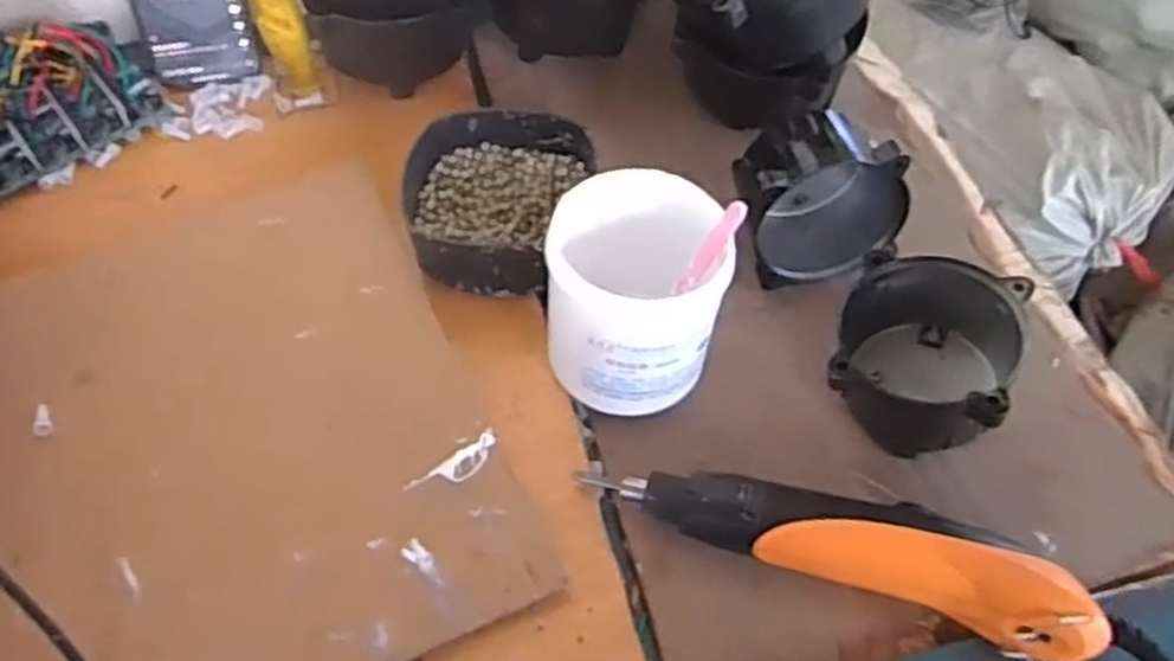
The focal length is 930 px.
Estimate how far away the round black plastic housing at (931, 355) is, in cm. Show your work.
Edge pixels: (950, 258), (901, 456)
Real size ≈ 11.3 cm
Size in the image = √((950 - 901)² + (456 - 258)²) = 204 px
Distance = focal length × real size / size in the image = 930 × 11.3 / 204 = 51.5 cm
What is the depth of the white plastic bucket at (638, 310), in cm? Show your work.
Edge pixels: (640, 167), (640, 416)
Real size ≈ 13.7 cm
Size in the image = 416 - 167 = 249 px
Distance = focal length × real size / size in the image = 930 × 13.7 / 249 = 51.2 cm
